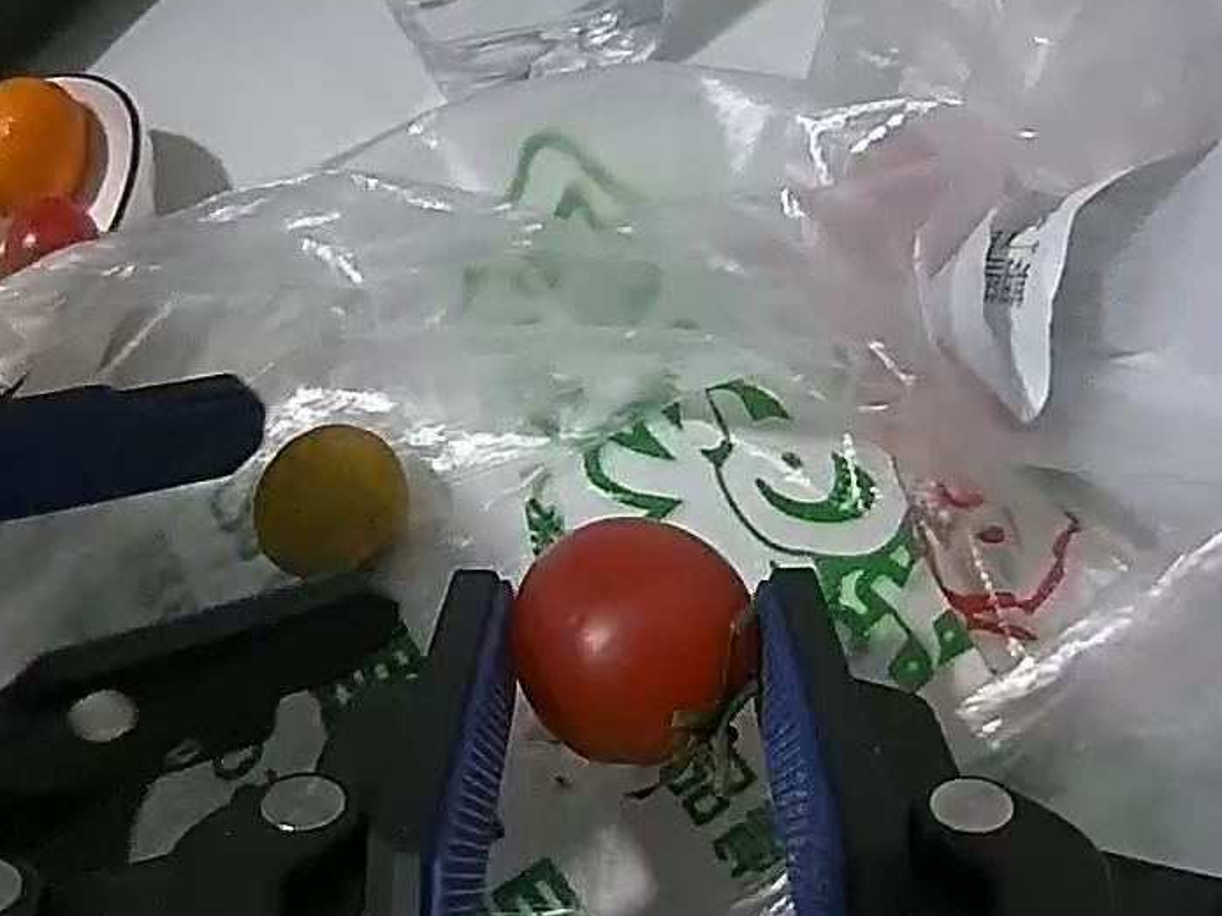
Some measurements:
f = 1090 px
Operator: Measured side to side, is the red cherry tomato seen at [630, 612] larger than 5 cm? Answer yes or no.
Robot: No.
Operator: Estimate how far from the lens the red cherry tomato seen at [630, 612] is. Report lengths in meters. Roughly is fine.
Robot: 0.11 m.
